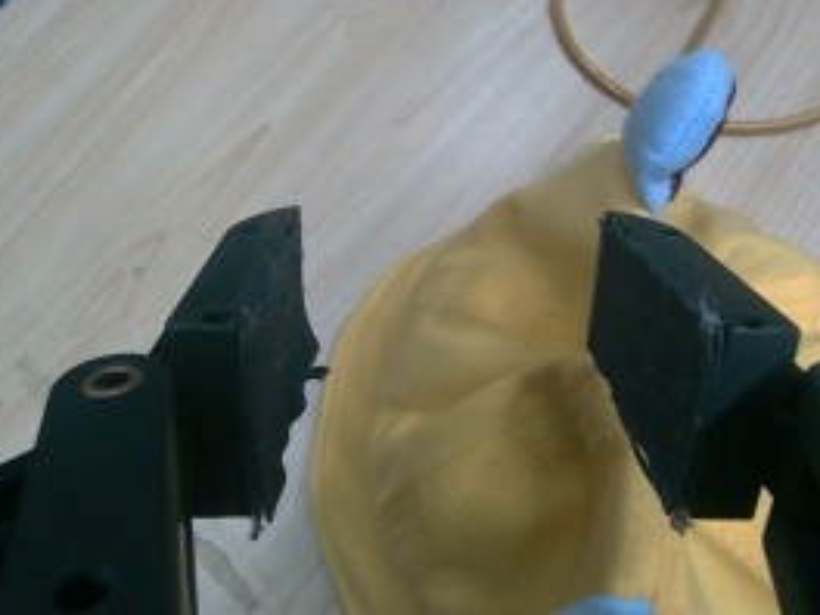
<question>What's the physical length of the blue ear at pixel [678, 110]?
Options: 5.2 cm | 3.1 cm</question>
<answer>3.1 cm</answer>
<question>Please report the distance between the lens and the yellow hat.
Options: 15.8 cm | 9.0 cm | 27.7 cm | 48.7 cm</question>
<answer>15.8 cm</answer>
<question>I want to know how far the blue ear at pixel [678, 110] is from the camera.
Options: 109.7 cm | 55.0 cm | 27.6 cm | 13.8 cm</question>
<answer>13.8 cm</answer>
